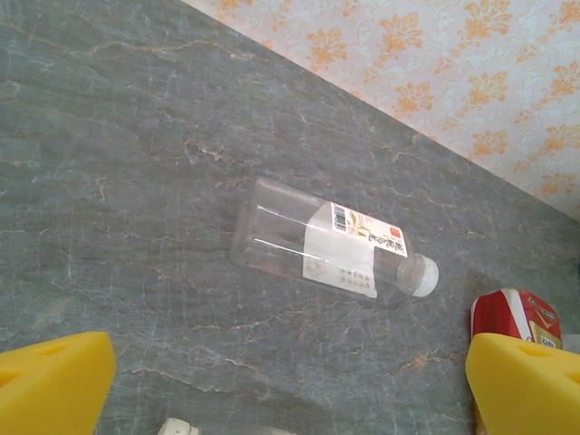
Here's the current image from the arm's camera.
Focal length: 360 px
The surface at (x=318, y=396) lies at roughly 10.8 in from the camera.
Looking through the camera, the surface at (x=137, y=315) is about 9.8 in away.
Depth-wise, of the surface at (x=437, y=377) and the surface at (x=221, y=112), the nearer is the surface at (x=437, y=377).
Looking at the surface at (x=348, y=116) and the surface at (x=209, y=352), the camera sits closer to the surface at (x=209, y=352).
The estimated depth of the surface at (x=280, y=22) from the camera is 18.1 in.
